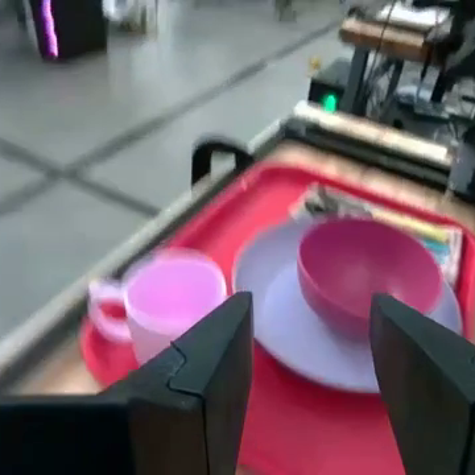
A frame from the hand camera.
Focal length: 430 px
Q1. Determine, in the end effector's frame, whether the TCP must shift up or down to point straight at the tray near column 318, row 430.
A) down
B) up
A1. A

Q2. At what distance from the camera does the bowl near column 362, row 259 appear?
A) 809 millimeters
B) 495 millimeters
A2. B

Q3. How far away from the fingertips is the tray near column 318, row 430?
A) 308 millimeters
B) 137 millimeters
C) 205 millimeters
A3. A

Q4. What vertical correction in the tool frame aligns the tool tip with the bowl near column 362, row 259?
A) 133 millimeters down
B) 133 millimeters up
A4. A

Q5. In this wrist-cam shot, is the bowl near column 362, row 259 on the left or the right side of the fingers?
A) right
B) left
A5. A

